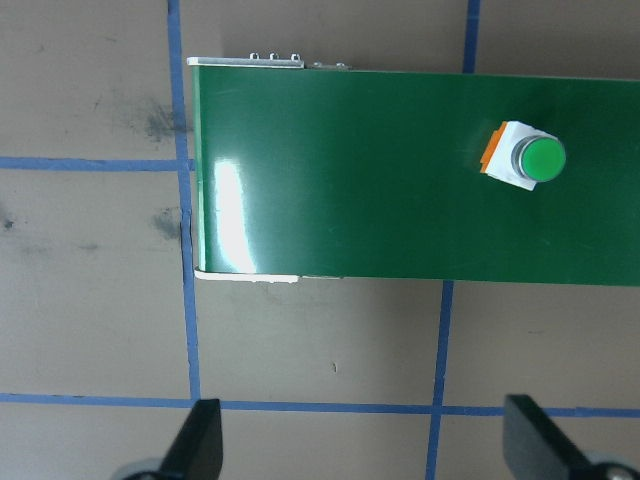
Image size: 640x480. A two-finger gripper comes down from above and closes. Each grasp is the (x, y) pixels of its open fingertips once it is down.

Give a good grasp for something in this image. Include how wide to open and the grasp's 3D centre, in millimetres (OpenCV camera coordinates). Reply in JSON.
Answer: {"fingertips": [[455, 147], [575, 167]], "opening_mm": 87, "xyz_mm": [133, -56, 322]}

